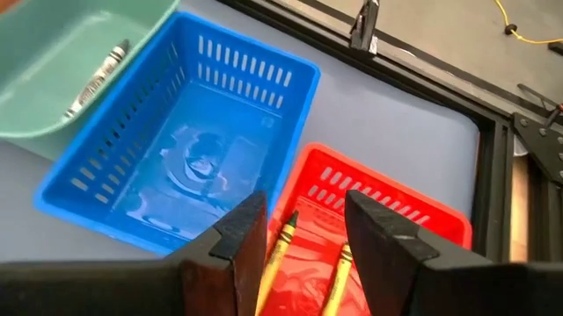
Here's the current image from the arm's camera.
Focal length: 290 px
Input: How wide is the blue basket at pixel (185, 144), so I know how far to open the claw? Tell me briefly.
Output: The blue basket at pixel (185, 144): about 4.4 inches.
Input: Find the depth of the green tray at pixel (62, 34). Tell me briefly.
Output: The camera is 9.2 inches from the green tray at pixel (62, 34).
